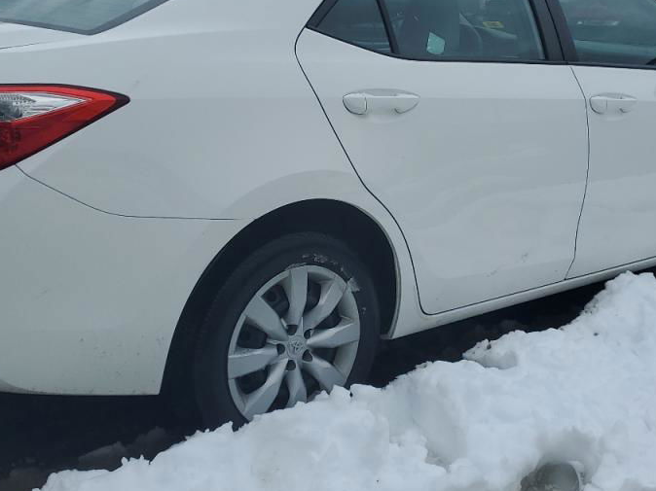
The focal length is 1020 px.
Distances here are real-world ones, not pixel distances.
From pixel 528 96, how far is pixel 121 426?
170 cm

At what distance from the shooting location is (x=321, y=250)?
9.42ft

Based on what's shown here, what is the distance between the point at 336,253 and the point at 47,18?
3.51 ft

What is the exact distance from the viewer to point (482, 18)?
3.43m

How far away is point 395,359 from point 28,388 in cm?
161

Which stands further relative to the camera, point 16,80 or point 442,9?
point 442,9

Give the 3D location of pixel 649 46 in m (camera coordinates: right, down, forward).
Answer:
(1.30, -0.80, 4.03)

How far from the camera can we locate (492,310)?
3690 mm

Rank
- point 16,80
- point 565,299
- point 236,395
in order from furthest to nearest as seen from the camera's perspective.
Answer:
point 565,299
point 236,395
point 16,80

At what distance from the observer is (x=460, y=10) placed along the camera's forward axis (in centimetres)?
338

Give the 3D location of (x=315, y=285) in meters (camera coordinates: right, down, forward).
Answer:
(-0.03, 0.11, 2.96)

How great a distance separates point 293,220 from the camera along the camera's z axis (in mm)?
2837

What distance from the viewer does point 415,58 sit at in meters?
3.11

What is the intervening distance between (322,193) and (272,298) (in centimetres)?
34

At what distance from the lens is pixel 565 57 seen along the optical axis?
11.8 feet

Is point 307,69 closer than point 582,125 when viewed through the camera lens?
Yes

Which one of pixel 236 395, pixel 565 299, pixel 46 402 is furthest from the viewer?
pixel 565 299

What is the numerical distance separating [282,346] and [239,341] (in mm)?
129

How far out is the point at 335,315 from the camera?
10.0ft

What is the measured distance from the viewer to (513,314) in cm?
426

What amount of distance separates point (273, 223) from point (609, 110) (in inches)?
59.8

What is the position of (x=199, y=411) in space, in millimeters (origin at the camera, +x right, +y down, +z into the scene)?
(-350, 450, 2802)

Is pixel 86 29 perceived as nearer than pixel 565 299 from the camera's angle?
Yes
